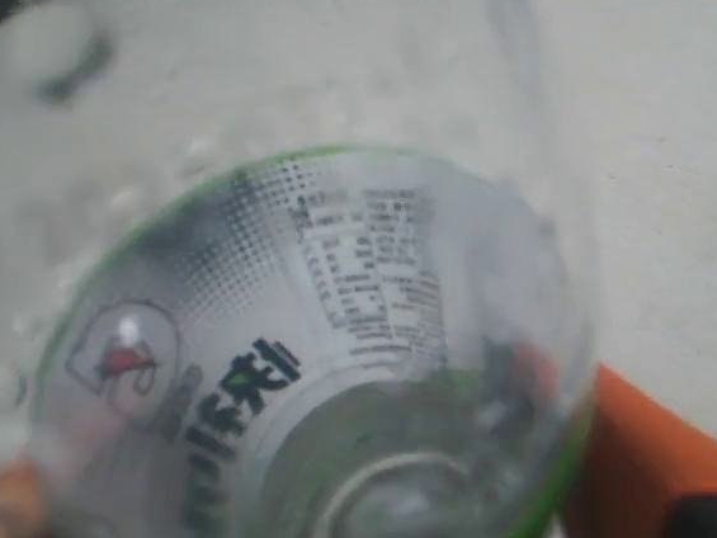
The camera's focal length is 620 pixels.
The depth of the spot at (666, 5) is 13.8 in.
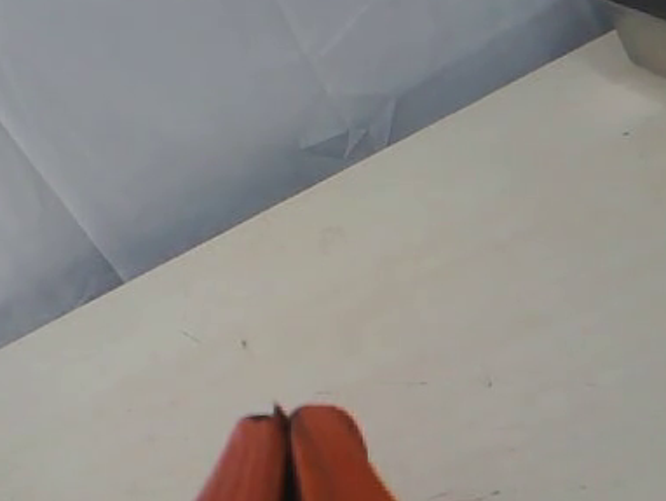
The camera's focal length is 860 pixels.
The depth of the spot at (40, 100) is 27.1 in.
